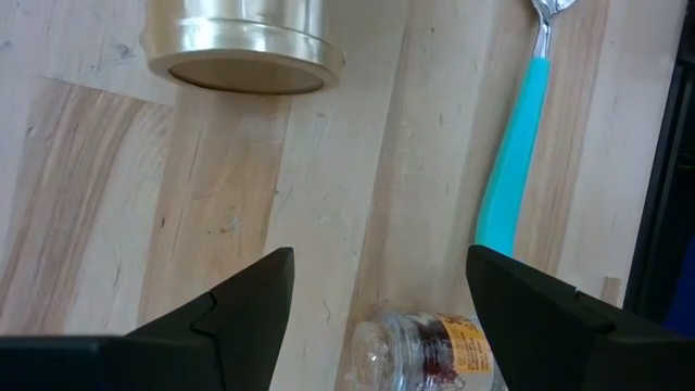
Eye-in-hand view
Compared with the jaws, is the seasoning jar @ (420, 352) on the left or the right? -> right
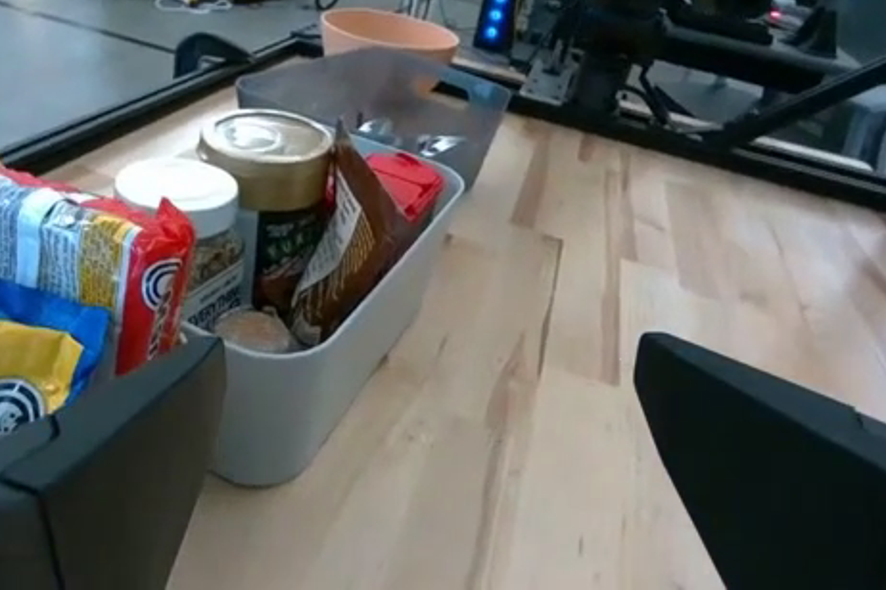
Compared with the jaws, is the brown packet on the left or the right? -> left
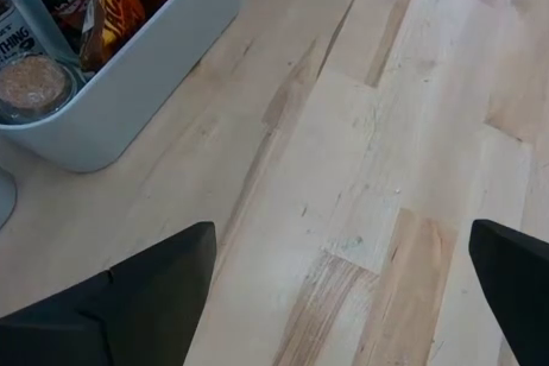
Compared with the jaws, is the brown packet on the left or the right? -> left
